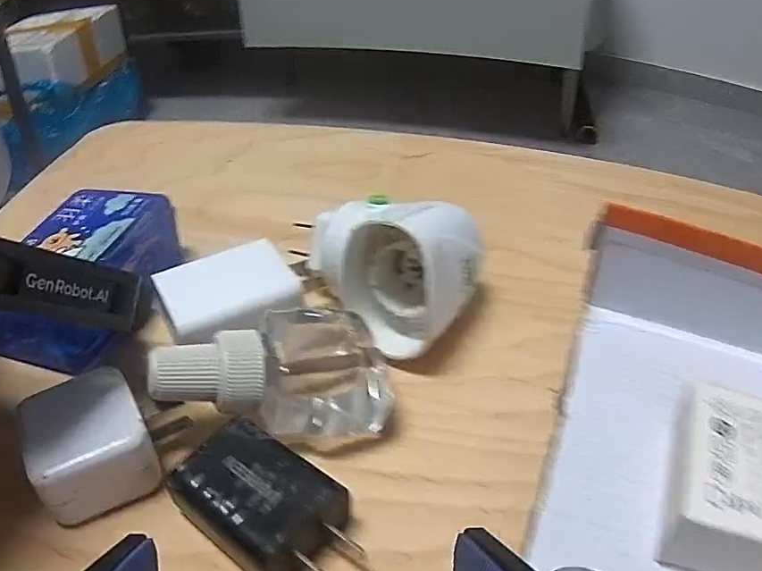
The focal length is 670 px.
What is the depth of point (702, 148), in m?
1.136
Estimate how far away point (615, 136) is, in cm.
116.2
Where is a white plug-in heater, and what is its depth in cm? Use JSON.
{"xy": [399, 268], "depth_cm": 24.0}
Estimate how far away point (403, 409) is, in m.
0.232
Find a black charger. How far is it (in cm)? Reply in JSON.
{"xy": [263, 500], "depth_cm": 18.5}
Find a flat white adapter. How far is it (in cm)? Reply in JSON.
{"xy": [225, 295], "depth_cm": 24.3}
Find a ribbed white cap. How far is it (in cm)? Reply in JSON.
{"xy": [238, 370], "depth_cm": 20.3}
